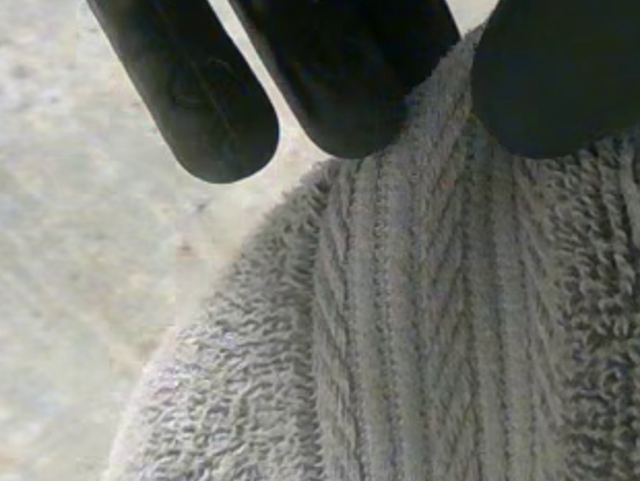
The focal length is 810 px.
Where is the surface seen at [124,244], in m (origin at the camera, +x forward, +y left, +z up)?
(0.719, 0.161, -0.002)

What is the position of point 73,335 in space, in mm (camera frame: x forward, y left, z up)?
(697, 195, -74)

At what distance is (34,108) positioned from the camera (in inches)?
27.49

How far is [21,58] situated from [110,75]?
0.229 ft

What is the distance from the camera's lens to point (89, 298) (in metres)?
0.705

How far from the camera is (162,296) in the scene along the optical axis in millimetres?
729

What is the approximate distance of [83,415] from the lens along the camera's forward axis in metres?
0.697

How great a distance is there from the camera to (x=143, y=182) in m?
0.729

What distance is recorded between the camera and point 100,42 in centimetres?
72.3

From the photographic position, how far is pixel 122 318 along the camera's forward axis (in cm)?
71.4

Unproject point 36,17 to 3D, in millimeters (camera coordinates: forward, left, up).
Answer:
(704, 235, 188)

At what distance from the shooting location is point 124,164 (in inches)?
28.49

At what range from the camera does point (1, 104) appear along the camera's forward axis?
68.8 centimetres

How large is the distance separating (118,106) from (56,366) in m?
0.221
